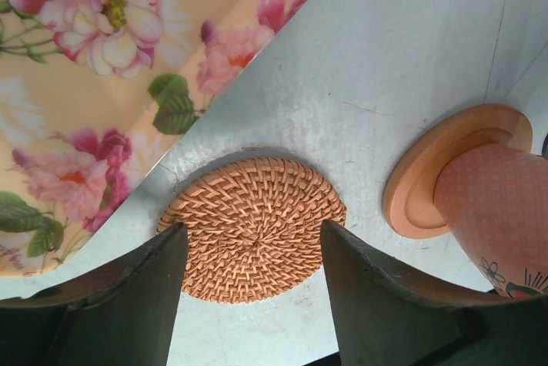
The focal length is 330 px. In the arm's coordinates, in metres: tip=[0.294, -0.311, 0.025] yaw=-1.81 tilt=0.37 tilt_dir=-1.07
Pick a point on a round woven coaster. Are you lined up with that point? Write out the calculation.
Round woven coaster: at (253, 209)
Spot straight below the gripper: (244, 211)
Gap right in the picture ≈ 0.005 m
Gap up in the picture ≈ 0.000 m
Picture right, in the arm's axes = (cos(yaw), sin(yaw)) = (cos(-1.81), sin(-1.81)) = (-0.237, -0.972)
Picture up, in the arm's axes = (-sin(yaw), cos(yaw)) = (0.972, -0.237)
Move = gap right · picture right + gap up · picture up = 0.005 · (-0.237, -0.972) + 0.000 · (0.972, -0.237) = (-0.001, -0.005) m
Goal = tip + move = (0.294, -0.311) + (-0.001, -0.005) = (0.293, -0.316) m
Length of the move = √((-0.001)² + (-0.005)²) = 0.005 m
Lined up (within 0.02 m)? 0.005 < 0.02, so yes
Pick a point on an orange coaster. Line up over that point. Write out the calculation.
Orange coaster: at (489, 123)
Spot straight below the gripper: (244, 211)
Gap right in the picture ≈ 0.130 m
Gap up in the picture ≈ 0.030 m
Picture right, in the arm's axes = (cos(yaw), sin(yaw)) = (cos(-1.81), sin(-1.81)) = (-0.237, -0.972)
Picture up, in the arm's axes = (-sin(yaw), cos(yaw)) = (0.972, -0.237)
Move = gap right · picture right + gap up · picture up = 0.130 · (-0.237, -0.972) + 0.030 · (0.972, -0.237) = (-0.002, -0.133) m
Goal = tip + move = (0.294, -0.311) + (-0.002, -0.133) = (0.292, -0.444) m
Length of the move = √((-0.002)² + (-0.133)²) = 0.133 m
Already lined up (within 0.02 m)? 0.133 ≥ 0.02, so no
